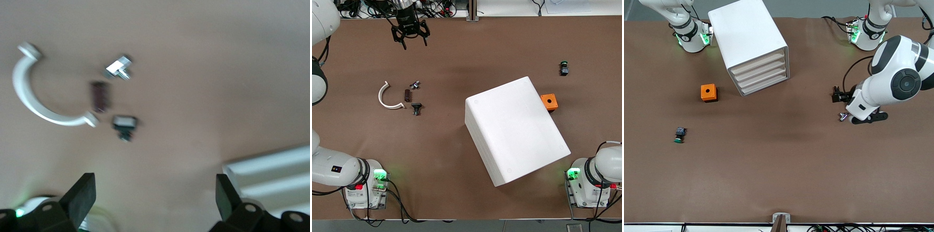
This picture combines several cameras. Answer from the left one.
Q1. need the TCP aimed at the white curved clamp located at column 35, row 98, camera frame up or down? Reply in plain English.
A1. Go up.

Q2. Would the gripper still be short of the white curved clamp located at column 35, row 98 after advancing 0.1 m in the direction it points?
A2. yep

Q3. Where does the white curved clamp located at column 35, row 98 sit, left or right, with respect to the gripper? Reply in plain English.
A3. Confirmed: left.

